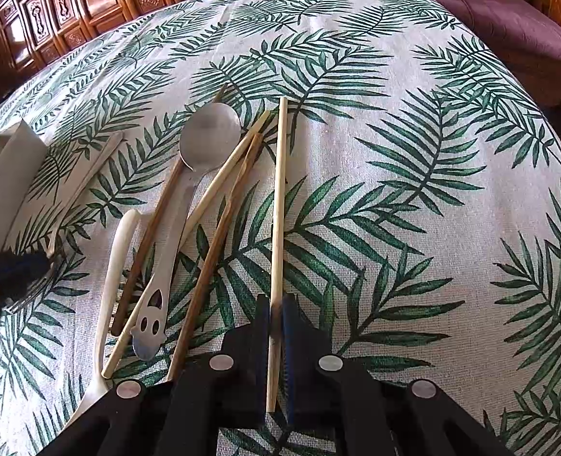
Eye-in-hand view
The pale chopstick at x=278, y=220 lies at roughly 5.9 in from the camera.
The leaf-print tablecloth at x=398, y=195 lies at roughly 5.8 in from the camera.
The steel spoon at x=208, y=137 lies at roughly 7.3 in from the camera.
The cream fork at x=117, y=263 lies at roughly 5.9 in from the camera.
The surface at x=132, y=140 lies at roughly 8.6 in from the camera.
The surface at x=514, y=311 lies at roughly 4.1 in from the camera.
